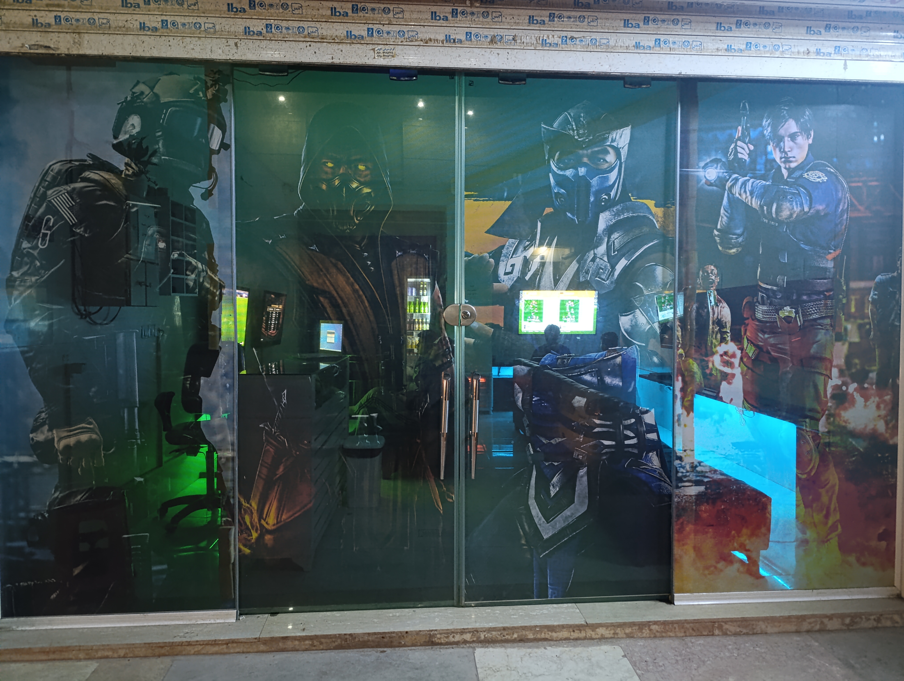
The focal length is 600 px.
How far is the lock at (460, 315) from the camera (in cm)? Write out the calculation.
Edge pixels: (443, 315), (476, 315)
True size ~ 14.9 cm
Apparent size = 476 - 443 = 33 px
Distance from the camera = focal length * true size / apparent size = 600 * 14.9 / 33 = 270.9 cm
